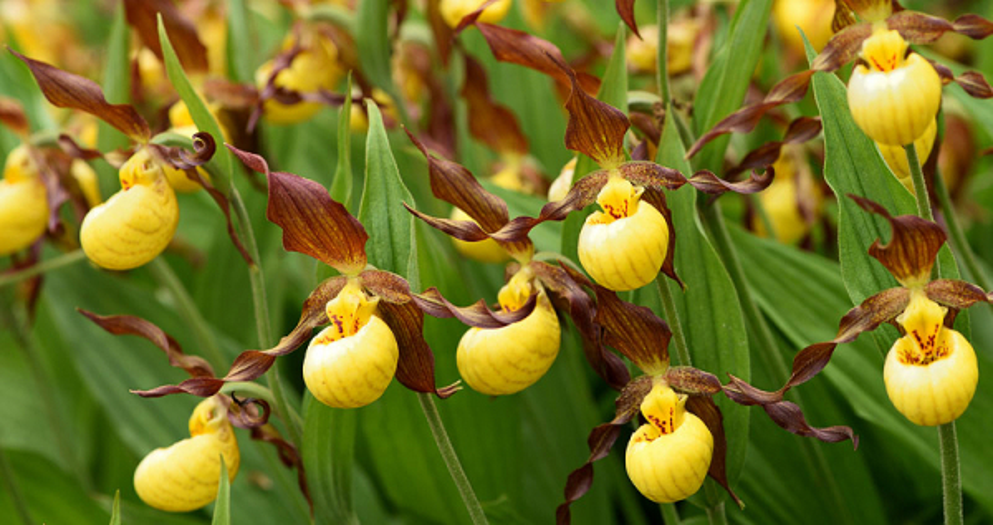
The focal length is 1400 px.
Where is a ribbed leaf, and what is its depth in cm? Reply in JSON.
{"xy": [197, 111], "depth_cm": 39.0}
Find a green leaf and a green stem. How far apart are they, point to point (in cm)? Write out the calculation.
Green leaf: at (705, 300), depth ≈ 39.1 cm
Green stem: at (263, 322), depth ≈ 40.0 cm
Gap in the image plane ≈ 12.5 cm
Depth gap = 40.0 − 39.1 = 0.9 cm
Straight-line distance = √(gap in the image plane² + depth gap²) = √(12.5² + 0.9²) = 12.5 cm
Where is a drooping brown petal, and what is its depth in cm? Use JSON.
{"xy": [257, 356], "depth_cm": 36.7}
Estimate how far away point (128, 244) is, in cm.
39.5
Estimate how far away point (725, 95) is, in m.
0.40
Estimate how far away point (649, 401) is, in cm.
36.8
